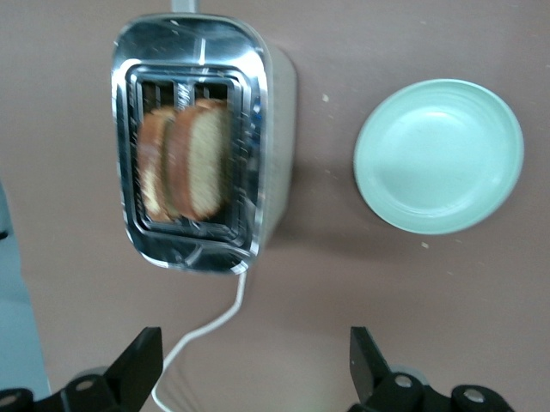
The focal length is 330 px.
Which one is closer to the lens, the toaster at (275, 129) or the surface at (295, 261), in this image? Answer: toaster at (275, 129)
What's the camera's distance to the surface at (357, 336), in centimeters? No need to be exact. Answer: 14
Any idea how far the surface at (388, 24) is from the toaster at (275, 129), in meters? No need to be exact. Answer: 0.22
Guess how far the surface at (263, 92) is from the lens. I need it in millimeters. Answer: 290
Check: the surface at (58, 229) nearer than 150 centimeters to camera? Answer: yes
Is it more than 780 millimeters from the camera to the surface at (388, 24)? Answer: no
